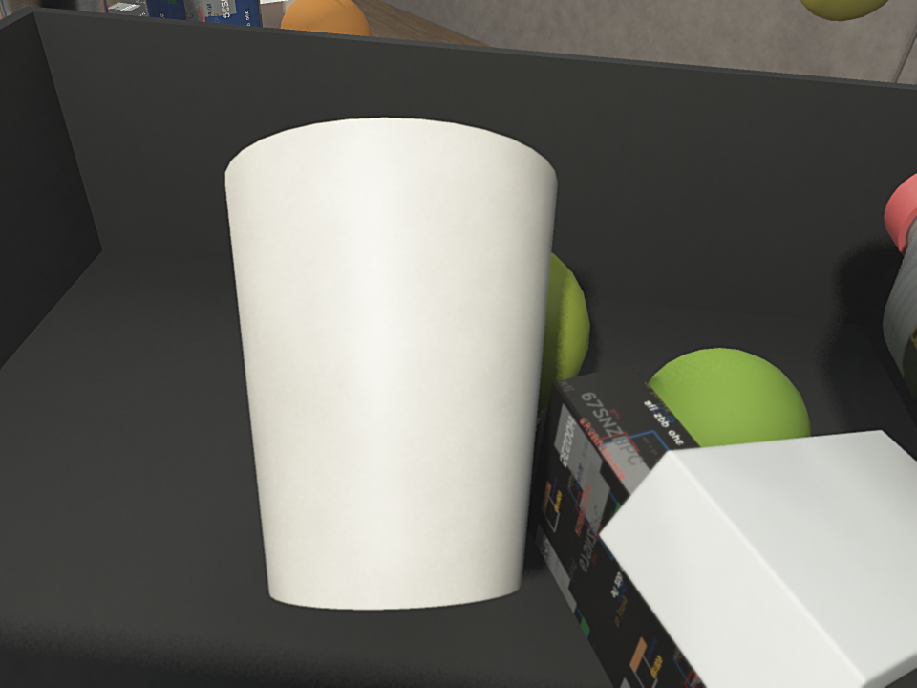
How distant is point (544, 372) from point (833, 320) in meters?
0.202

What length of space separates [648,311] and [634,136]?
0.091 metres

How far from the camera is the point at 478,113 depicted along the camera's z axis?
32.0cm

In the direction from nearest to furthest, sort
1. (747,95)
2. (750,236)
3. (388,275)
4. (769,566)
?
(769,566) → (388,275) → (747,95) → (750,236)

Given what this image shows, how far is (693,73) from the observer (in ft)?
0.989

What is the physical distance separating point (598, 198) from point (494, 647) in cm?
20.2

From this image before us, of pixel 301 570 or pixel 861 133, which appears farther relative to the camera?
pixel 861 133

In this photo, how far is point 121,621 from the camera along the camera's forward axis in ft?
0.751

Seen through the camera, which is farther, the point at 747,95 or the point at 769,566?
the point at 747,95

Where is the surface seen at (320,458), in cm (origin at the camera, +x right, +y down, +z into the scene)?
(-3.0, 2.5, 16.4)

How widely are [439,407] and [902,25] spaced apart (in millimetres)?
2663

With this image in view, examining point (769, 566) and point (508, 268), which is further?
point (508, 268)

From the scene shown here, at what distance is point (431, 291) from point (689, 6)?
2.962m

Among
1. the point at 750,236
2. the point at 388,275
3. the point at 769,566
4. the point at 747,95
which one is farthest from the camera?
the point at 750,236

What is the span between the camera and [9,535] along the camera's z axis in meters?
0.250

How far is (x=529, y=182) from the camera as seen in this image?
0.180 meters

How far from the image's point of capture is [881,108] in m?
0.303

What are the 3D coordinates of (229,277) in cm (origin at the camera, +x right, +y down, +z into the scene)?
(-11.5, -3.3, 37.2)

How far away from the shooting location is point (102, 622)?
0.228m

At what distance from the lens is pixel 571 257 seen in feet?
1.186

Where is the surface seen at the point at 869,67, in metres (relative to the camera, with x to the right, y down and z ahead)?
(1.305, -0.877, 2.355)

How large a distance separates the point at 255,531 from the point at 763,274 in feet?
0.850

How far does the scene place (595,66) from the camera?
0.303 m
